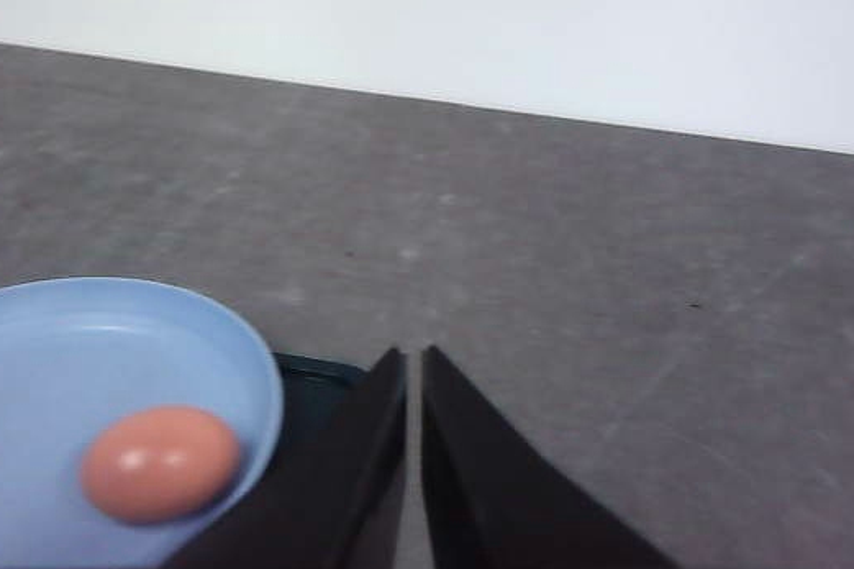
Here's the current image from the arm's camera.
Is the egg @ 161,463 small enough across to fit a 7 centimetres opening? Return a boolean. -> True
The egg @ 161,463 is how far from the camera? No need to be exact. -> 28 centimetres.
